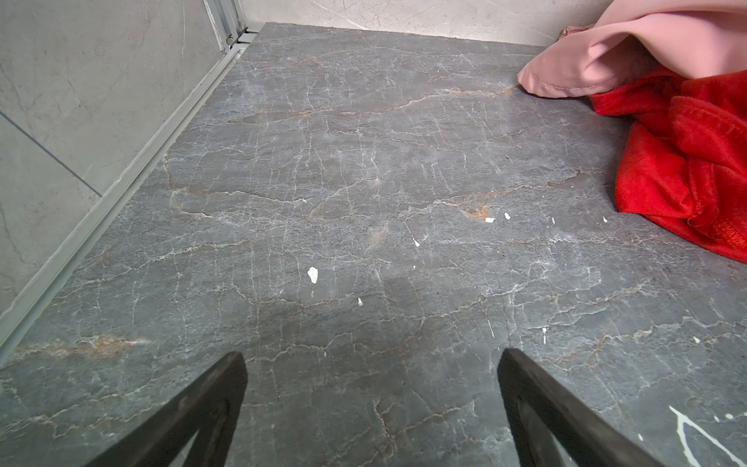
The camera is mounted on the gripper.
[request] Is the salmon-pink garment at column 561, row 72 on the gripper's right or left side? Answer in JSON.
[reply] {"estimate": "right"}
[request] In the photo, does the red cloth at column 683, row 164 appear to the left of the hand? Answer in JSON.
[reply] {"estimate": false}
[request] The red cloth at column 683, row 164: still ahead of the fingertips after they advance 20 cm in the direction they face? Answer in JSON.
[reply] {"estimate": false}
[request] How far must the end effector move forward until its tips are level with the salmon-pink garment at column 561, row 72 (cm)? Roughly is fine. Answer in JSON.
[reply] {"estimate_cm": 20}
